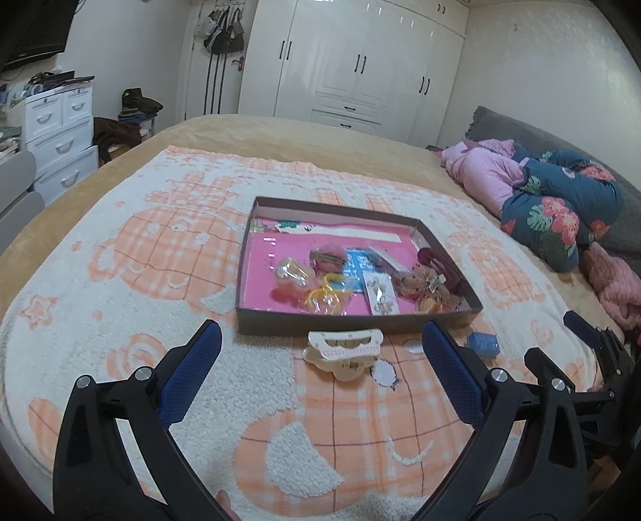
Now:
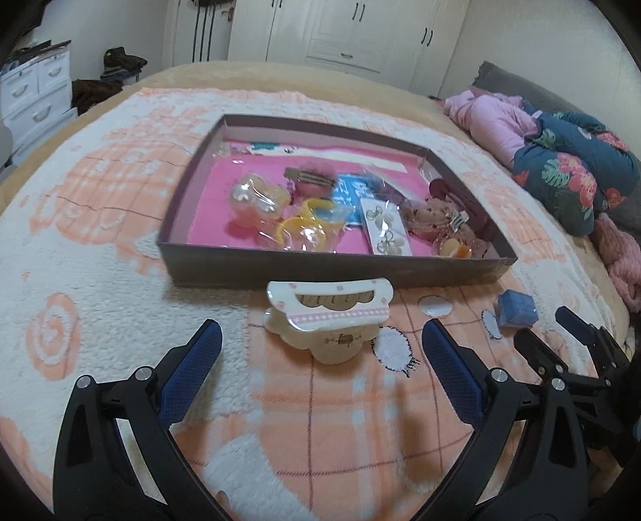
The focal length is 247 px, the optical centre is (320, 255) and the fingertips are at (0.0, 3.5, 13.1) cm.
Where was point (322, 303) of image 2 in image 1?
[339, 344]
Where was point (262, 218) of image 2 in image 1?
[298, 290]
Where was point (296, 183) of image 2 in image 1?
[317, 261]
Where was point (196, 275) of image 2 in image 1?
[258, 327]
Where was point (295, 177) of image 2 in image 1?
[316, 258]
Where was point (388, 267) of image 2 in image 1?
[381, 322]
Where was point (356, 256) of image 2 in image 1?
[360, 316]
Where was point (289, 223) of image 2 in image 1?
[315, 293]
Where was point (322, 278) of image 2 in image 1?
[338, 329]
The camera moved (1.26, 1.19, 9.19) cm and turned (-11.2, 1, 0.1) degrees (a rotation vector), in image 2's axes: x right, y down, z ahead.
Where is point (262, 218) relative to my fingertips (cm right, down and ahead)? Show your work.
In image 1: (298, 290)
Lens distortion: small
With the camera's turn undone = (298, 290) rotated by (11.2, -1, -0.1) degrees = (294, 242)
Parallax in x = 294 - 262 = 32 px
Pixels from centre = 294 - 320 = -26 px
Depth = (focal length · move right - pixels from centre · move ahead) / parallax = (247 · 1.26 - (-26) · 9.19) / 32 = (311.22 - (-238.94)) / 32 = 550.16 / 32 = 17.2 cm
Right of the camera ≈ -4.2 cm
Down from the camera ≈ -2.6 cm
Offset = (right, down, depth) - fingertips = (-4.2, -2.6, 17.2) - (0.0, 3.5, 13.1) = (-4.2, -6.1, 4.1) cm
Between the fingers? no
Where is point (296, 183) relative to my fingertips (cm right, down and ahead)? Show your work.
In image 1: (317, 261)
Lens distortion: too large to triangulate
Estimated depth ≈ 20.9 cm
Right of the camera = (x - centre x) · depth / focal length = (296 - 320) · 20.9 / 247 = -2.0 cm
Down from the camera = (y - centre y) · depth / focal length = (183 - 255) · 20.9 / 247 = -6.1 cm
Offset = (right, down, depth) - fingertips = (-2.0, -6.1, 20.9) - (0.0, 3.5, 13.1) = (-2.0, -9.6, 7.8) cm
Between the fingers? no
